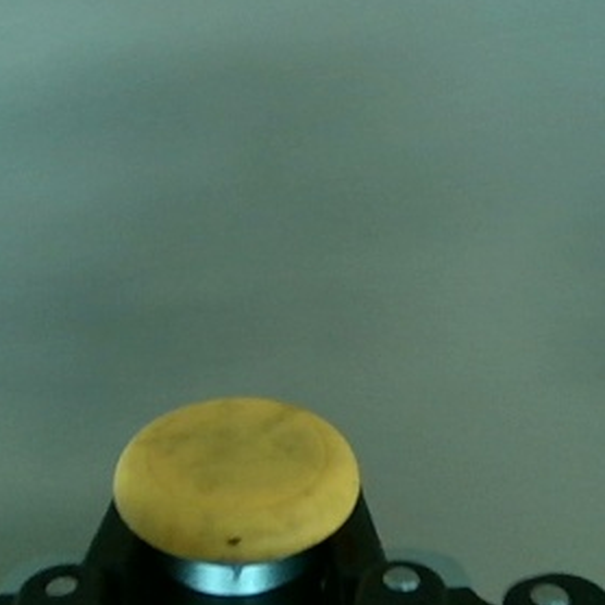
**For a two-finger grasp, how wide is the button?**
0.040 m

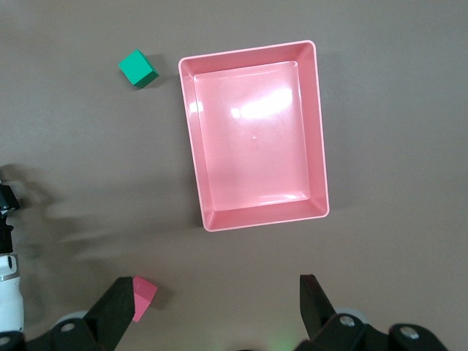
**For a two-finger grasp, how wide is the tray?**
0.243 m

